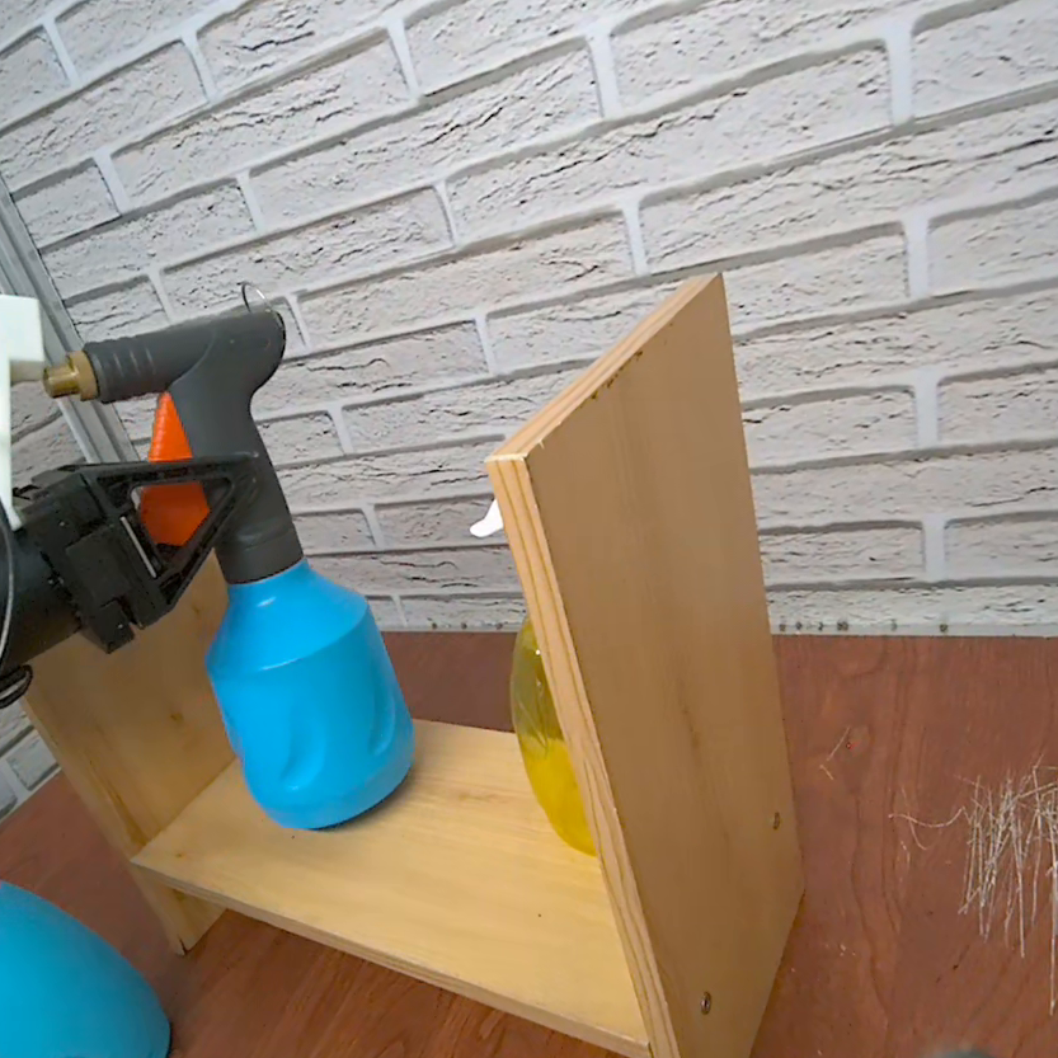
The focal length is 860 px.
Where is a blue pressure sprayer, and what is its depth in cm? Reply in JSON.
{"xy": [318, 722], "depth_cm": 46.2}
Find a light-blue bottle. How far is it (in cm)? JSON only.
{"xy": [47, 992], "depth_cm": 42.8}
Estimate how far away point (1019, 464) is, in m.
0.56
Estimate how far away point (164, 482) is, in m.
0.40
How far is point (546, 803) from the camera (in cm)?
41.9
